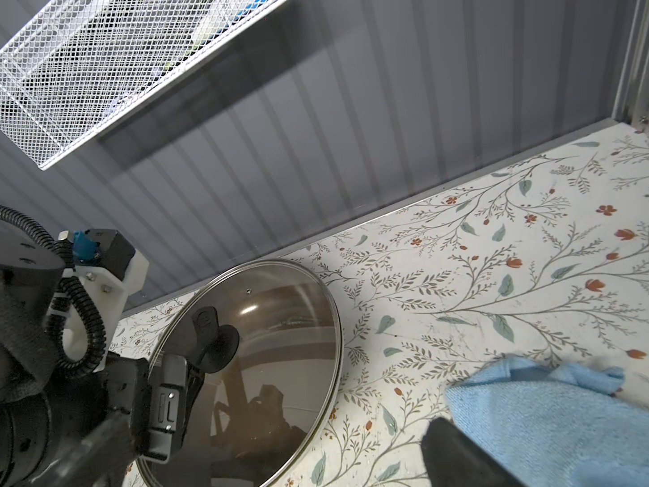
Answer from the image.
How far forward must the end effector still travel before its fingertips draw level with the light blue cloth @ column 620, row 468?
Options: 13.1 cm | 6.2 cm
6.2 cm
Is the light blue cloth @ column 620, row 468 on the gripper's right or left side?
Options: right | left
right
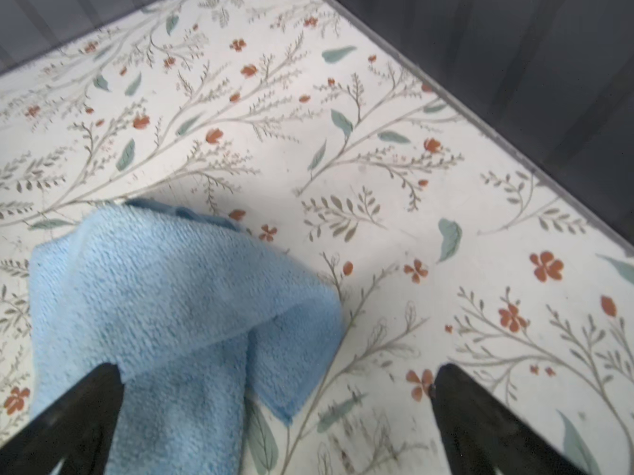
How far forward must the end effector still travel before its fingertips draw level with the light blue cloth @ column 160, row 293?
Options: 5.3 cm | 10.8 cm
5.3 cm
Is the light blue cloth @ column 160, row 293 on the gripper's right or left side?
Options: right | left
left
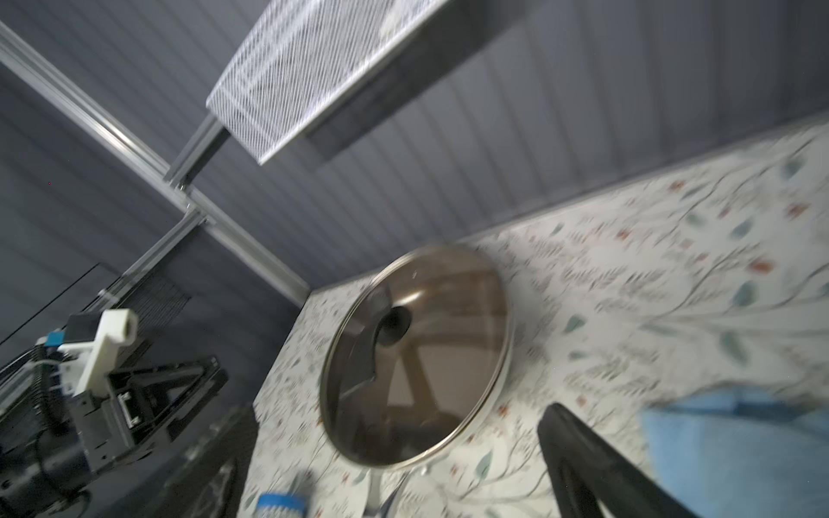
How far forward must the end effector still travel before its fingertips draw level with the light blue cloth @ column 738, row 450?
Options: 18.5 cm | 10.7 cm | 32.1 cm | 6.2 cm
6.2 cm
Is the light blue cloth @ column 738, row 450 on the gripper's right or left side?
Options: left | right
right
